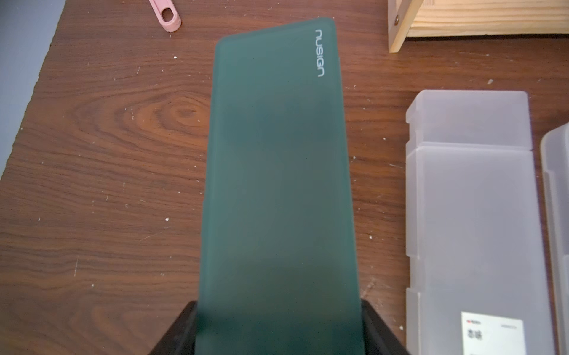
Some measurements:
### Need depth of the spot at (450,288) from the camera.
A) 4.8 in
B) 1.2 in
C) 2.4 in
A

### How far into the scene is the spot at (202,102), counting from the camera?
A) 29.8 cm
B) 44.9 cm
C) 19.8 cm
C

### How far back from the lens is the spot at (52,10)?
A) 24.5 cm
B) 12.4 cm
A

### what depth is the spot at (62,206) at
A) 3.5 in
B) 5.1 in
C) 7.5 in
C

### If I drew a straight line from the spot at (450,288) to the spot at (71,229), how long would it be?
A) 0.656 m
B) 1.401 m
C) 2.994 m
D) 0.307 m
D

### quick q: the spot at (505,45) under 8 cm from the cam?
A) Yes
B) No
B

